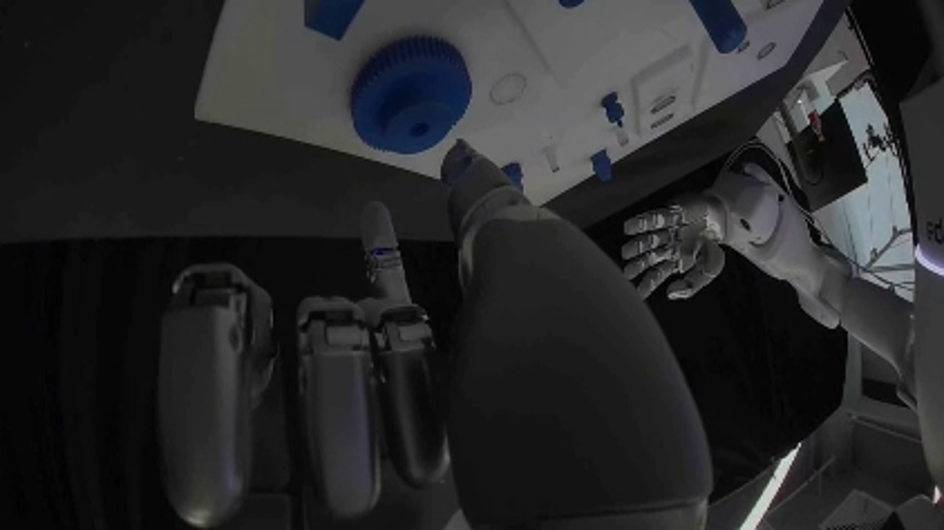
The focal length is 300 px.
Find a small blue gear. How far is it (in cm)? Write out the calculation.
Pixel: (406, 99)
Opposite edges: (411, 39), (411, 153)
Size in pixels = 153 - 39 = 114 px
Actual size ≈ 5.0 cm
Distance from the camera = focal length · actual size / size in pixels = 300 · 5.0 / 114 = 13.2 cm
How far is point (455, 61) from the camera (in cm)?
12.4
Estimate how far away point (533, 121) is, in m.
0.21
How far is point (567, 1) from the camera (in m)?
0.09
